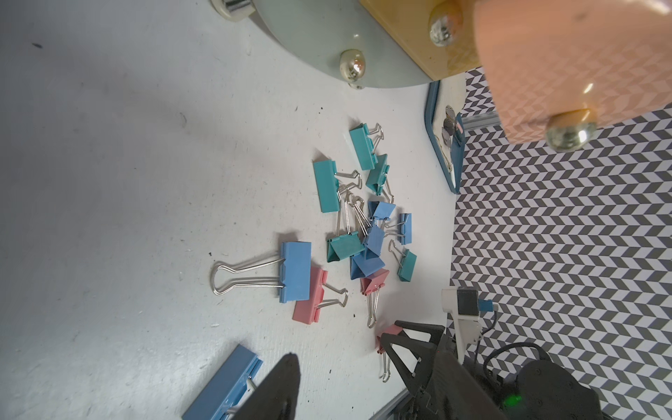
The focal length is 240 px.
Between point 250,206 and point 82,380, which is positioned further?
point 250,206

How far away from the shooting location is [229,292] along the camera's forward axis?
0.180 m

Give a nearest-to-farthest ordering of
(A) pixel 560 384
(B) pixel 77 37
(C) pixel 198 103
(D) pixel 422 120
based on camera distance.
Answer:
(B) pixel 77 37
(C) pixel 198 103
(A) pixel 560 384
(D) pixel 422 120

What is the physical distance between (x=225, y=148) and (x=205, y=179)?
0.027m

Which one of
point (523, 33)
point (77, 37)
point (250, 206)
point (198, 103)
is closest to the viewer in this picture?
point (523, 33)

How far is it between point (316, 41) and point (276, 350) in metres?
0.248

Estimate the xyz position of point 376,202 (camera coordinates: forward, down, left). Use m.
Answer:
(0.343, -0.026, -0.036)

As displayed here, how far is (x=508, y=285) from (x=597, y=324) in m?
0.204

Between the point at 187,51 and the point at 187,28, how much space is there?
1.4 cm

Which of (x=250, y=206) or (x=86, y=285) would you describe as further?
(x=250, y=206)

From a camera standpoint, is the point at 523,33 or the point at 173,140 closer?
the point at 523,33

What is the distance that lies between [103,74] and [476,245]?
0.862m

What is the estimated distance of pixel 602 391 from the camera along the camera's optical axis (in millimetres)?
581

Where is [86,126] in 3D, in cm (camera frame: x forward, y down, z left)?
(12.0, -4.5, 13.5)

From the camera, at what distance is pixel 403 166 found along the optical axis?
0.439 m

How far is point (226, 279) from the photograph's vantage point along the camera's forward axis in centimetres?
17.8

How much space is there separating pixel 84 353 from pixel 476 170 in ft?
3.004

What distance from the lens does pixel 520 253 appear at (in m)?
0.711

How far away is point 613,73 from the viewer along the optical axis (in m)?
0.083

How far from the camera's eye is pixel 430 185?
564mm

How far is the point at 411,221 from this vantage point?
47.2 centimetres

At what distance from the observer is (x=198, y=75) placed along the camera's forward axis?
16.0cm

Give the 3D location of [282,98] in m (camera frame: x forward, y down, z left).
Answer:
(0.216, -0.106, 0.064)
